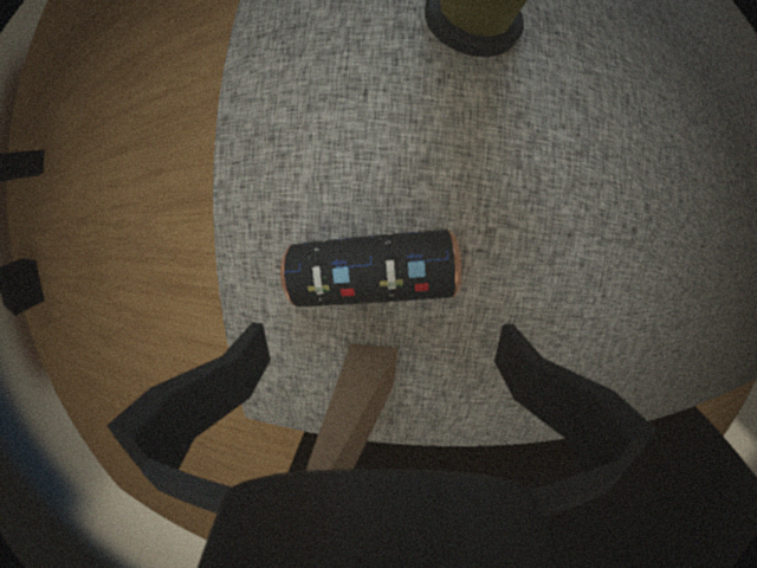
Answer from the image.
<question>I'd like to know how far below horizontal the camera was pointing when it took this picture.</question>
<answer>72 degrees</answer>
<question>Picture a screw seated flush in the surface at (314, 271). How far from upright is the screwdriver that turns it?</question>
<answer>18 degrees</answer>
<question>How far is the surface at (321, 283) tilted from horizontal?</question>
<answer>2 degrees</answer>
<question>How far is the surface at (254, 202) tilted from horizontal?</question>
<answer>0 degrees</answer>
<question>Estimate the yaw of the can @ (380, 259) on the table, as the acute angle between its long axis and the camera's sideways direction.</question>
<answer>6 degrees</answer>
